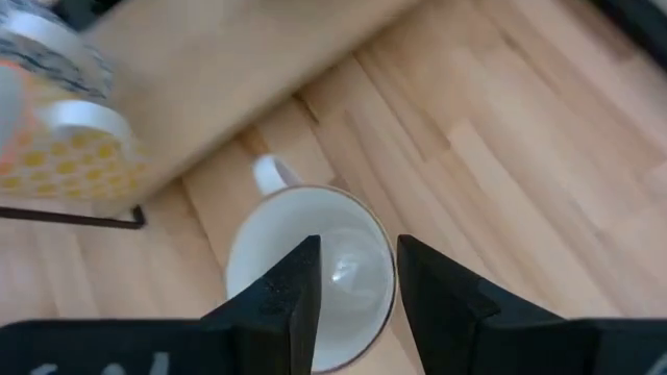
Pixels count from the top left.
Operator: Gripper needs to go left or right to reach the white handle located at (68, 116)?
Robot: left
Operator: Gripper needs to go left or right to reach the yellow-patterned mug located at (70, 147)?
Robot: left
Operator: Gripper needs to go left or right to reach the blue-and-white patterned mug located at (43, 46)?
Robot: left
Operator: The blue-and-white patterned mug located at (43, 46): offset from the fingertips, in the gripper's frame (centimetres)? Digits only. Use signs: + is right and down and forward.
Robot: [-21.4, -6.7, 16.2]
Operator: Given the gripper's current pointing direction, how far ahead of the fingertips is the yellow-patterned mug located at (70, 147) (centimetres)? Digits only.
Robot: 11.9
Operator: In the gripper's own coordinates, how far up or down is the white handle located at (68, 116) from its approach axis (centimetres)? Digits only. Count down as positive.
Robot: -2.5
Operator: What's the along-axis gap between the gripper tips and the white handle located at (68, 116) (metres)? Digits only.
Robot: 0.112
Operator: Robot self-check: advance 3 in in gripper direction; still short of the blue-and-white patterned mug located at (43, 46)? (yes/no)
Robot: yes
